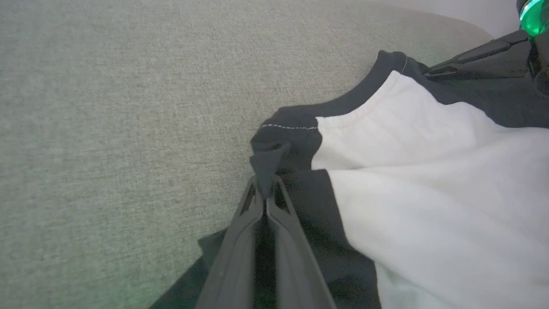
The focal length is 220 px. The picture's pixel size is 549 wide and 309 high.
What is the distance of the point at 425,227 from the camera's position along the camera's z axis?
12.6 centimetres

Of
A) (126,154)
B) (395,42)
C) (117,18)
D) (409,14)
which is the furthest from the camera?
(409,14)

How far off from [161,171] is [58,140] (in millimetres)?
53

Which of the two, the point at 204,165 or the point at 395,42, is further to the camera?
the point at 395,42

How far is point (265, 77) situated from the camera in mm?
158

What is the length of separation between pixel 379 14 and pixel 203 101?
275mm

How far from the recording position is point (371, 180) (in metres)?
0.13

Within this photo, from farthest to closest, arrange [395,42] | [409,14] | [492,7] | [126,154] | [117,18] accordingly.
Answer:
1. [492,7]
2. [409,14]
3. [395,42]
4. [117,18]
5. [126,154]

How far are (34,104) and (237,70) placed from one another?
0.12 metres

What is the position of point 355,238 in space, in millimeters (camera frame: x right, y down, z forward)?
(41, 43, 113)

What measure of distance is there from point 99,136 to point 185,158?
0.04m

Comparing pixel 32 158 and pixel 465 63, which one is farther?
pixel 465 63

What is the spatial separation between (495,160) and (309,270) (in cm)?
21.1

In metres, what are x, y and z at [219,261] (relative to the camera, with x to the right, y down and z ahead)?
(-0.015, 0.030, 0.061)

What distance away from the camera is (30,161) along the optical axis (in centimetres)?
9.6

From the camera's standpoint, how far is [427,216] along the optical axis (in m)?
0.13

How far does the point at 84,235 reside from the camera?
9.0 centimetres

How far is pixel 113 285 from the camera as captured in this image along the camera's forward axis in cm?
8.6

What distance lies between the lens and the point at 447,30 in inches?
12.49

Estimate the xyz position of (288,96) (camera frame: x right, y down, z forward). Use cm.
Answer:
(1.0, -4.1, 15.5)

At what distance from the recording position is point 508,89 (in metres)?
0.18

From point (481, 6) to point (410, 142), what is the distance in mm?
698

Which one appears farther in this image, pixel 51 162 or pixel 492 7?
pixel 492 7
